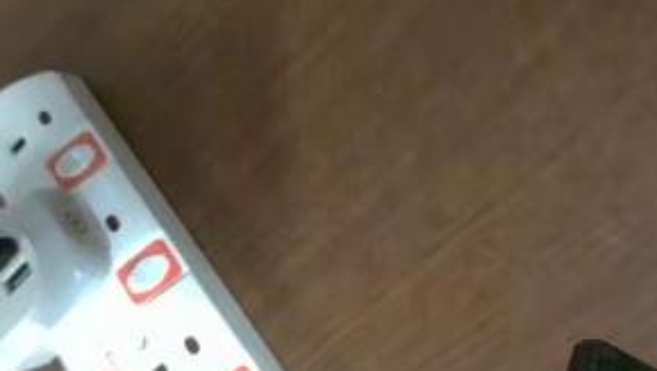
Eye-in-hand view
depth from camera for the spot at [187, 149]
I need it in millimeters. 295
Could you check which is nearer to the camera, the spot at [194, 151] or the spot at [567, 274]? spot at [567, 274]
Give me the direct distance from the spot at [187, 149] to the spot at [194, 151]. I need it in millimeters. 3
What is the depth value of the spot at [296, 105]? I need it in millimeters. 279
